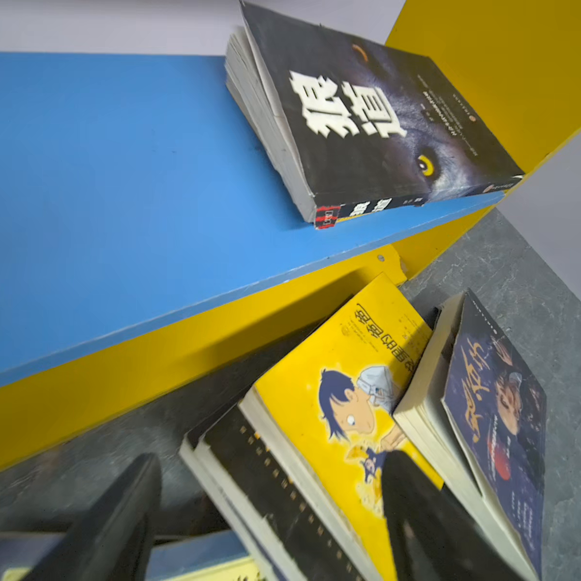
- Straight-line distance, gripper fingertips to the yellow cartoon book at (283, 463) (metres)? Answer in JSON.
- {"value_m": 0.125}
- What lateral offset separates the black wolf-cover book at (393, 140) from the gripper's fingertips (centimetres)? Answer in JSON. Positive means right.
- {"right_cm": 9.5}
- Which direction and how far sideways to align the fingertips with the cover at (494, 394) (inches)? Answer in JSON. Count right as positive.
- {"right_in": 8.6}
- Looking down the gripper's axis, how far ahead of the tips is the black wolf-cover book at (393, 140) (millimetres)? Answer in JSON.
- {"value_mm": 188}
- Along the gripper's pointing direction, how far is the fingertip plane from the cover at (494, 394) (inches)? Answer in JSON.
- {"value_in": 6.6}
